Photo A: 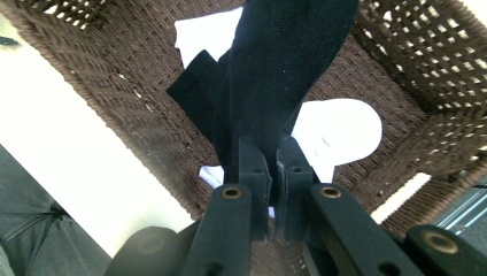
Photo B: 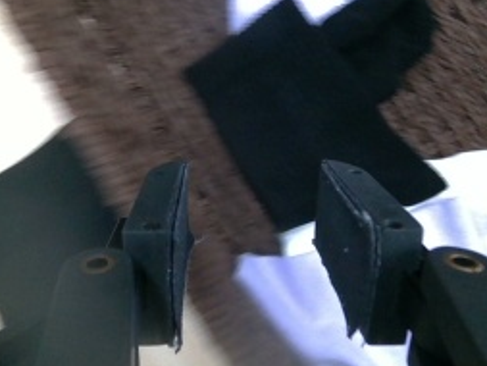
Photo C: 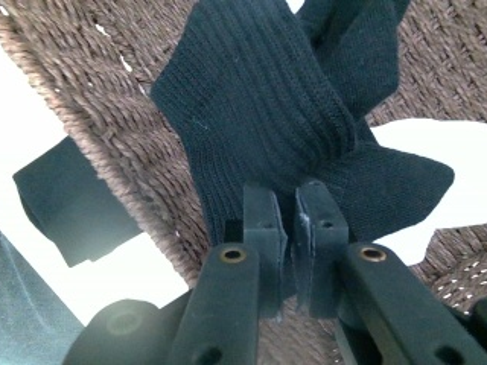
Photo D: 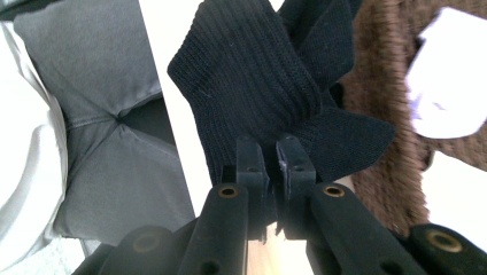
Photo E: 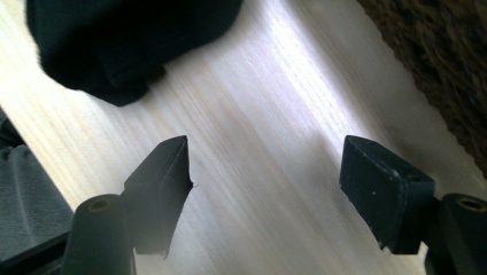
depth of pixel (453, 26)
About 0.080 m.
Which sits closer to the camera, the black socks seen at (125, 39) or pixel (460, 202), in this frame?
Pixel (460, 202).
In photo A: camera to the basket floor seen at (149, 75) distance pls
About 0.308 m.
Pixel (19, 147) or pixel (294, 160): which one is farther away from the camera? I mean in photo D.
Pixel (19, 147).
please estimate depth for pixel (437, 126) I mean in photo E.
About 0.116 m.
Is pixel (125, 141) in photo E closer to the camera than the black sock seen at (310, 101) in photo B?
Yes.
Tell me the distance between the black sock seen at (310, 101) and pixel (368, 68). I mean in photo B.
About 0.036 m.
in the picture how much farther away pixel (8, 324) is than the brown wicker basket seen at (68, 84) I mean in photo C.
About 0.248 m.
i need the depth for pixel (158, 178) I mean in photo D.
About 0.385 m.
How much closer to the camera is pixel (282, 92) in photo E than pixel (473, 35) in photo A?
0.077 m.
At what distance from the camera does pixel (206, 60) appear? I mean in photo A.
About 0.289 m.
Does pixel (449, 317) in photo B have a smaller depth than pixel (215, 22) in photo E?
Yes.
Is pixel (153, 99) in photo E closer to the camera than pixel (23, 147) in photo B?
Yes.
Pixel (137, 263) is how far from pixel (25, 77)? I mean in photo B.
About 0.212 m.
